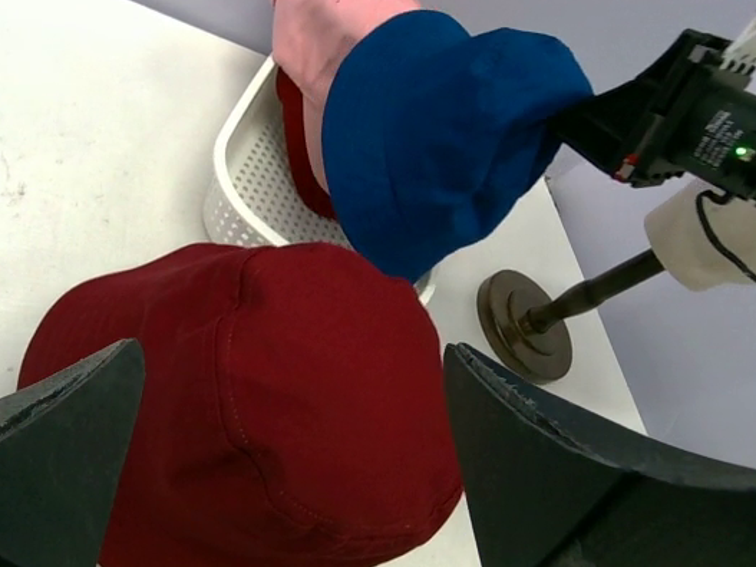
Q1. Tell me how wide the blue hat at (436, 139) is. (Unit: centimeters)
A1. 19.3 cm.

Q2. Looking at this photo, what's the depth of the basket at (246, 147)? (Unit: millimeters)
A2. 596 mm.

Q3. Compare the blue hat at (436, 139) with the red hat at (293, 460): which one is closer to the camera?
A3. The red hat.

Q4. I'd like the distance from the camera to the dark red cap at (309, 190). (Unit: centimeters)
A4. 59.5 cm.

